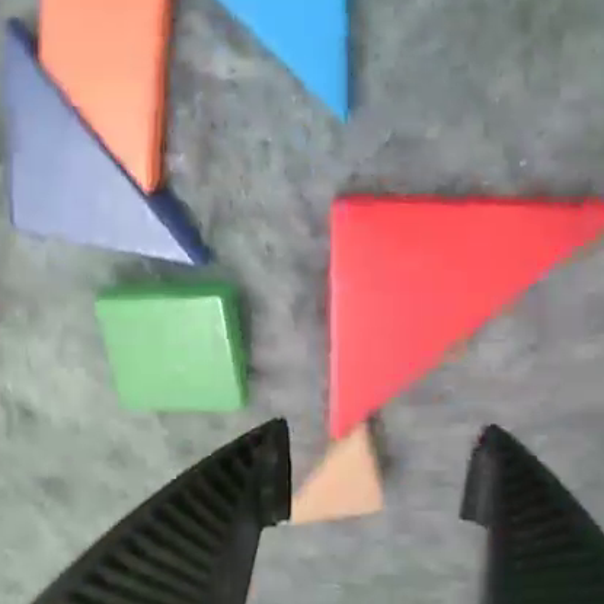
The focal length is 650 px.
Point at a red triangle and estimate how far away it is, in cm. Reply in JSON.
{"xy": [422, 267], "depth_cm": 16.4}
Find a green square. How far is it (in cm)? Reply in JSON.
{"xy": [173, 342], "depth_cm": 17.1}
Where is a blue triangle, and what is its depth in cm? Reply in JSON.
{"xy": [73, 194], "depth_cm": 15.7}
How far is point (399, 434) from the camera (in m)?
0.196
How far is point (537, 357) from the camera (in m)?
0.183
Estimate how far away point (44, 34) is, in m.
0.140
